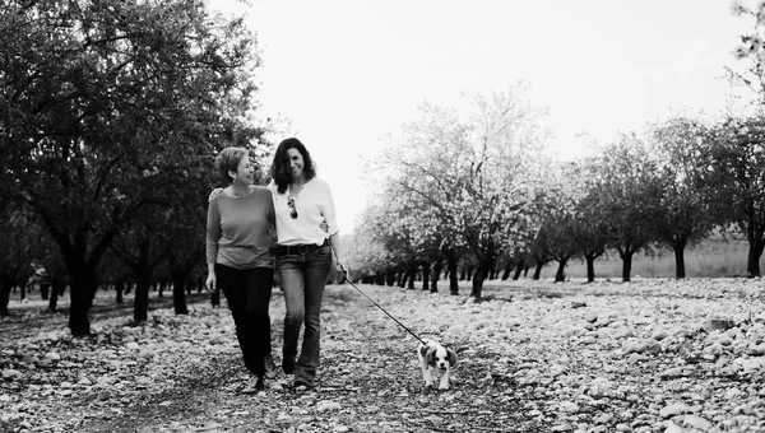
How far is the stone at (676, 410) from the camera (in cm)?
600.0
